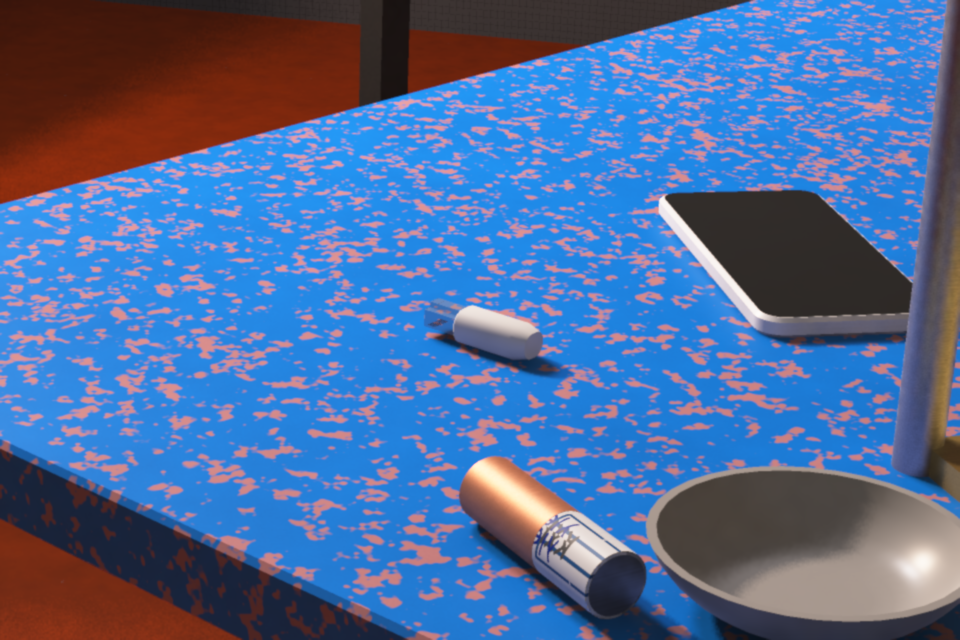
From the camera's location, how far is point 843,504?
2.116ft

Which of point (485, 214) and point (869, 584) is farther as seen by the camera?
point (485, 214)

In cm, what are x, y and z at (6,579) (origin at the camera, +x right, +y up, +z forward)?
(-46.2, -25.3, 208.8)

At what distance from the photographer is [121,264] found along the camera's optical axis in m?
0.86

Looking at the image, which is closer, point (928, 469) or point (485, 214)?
point (928, 469)

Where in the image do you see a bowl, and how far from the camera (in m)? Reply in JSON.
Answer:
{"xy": [809, 552], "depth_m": 0.637}

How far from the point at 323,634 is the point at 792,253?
0.33m

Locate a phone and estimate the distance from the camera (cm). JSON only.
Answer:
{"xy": [791, 262], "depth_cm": 86.5}

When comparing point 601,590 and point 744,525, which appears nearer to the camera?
point 601,590

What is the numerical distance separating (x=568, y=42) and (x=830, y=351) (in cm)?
342.3

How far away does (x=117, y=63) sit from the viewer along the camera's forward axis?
12.818 ft

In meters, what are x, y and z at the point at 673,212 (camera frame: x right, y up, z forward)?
(0.083, 0.046, 0.921)

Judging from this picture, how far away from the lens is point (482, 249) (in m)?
0.89

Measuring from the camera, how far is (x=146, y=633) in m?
2.00

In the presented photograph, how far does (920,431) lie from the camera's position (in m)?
0.69

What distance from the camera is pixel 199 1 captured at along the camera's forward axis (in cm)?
431.0

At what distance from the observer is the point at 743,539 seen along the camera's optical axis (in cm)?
63.8

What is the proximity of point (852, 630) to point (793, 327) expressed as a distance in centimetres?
25.4

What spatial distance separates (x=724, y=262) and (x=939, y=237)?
197 millimetres
